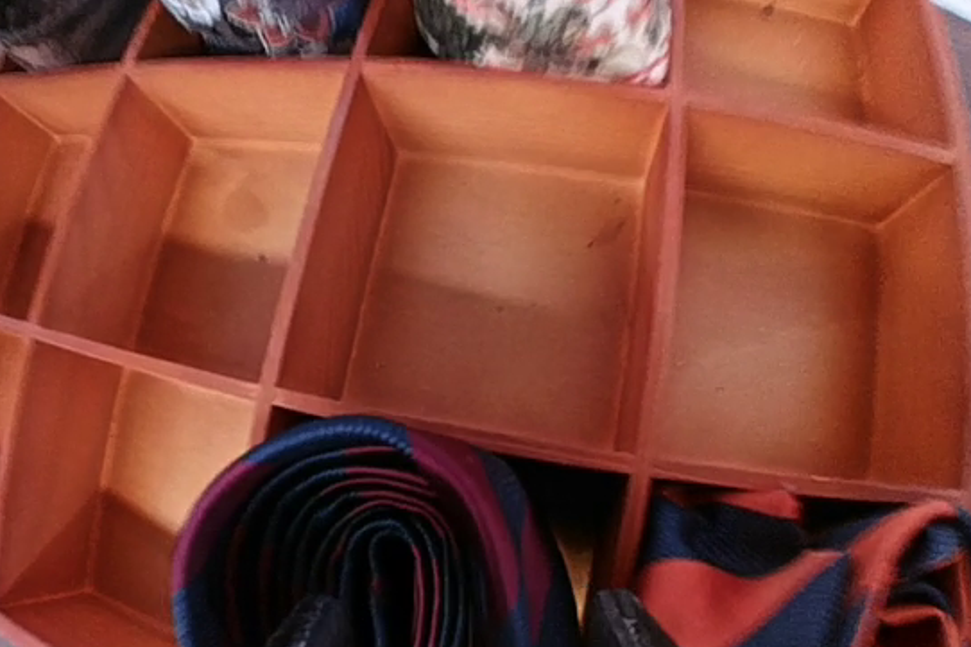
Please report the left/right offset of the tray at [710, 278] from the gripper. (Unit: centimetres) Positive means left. -7.2
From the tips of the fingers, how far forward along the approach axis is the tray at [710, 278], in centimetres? 9.3
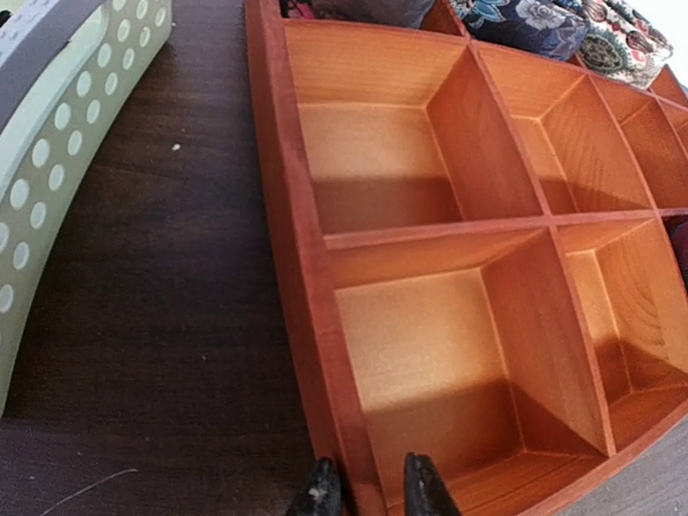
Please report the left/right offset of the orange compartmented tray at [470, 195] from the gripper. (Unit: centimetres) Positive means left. -4.0
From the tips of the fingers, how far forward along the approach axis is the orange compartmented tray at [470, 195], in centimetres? 10.0
